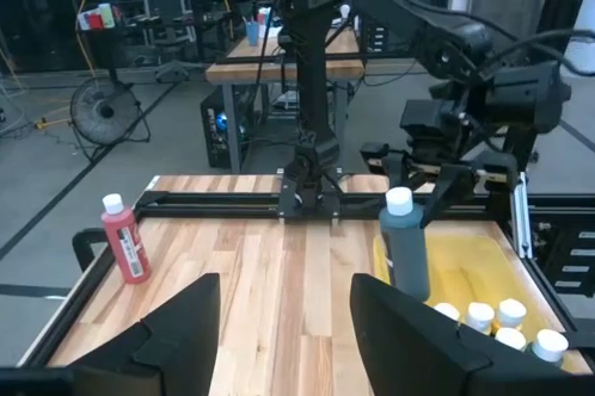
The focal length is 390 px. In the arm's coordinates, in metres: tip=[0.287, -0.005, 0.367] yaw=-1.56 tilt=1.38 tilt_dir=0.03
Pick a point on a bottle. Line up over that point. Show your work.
Bottle: pixel (403, 243)
Spot straight below the gripper: below the image
Gap right in the image ≈ 0.144 m
Gap up in the image ≈ 0.295 m
Image right, in the arm's axes = (cos(yaw), sin(yaw)) = (cos(-1.56), sin(-1.56)) = (0.011, -1.000)
Image up, in the arm's axes = (-sin(yaw), cos(yaw)) = (1.000, 0.011)
Move = gap right × image right + gap up × image up = 0.144 × (0.011, -1.000) + 0.295 × (1.000, 0.011) = (0.297, -0.141) m
New position = tip + move = (0.287, -0.005) + (0.297, -0.141) = (0.584, -0.146) m
Length of the move = √(0.297² + (-0.141)²) = 0.329 m
Lined up before moving (within 0.02 m)? 0.329 ≥ 0.02, so no
